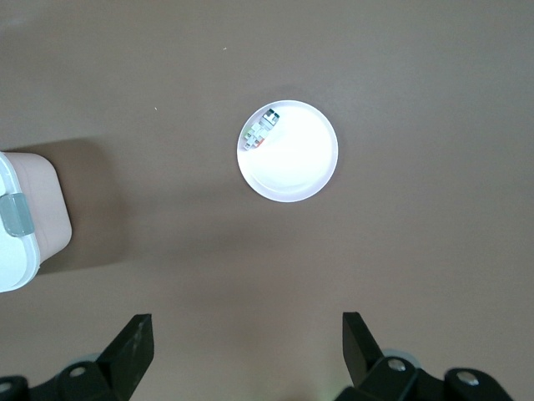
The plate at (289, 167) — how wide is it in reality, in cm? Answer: 18.3 cm
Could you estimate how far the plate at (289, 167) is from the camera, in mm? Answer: 606 mm
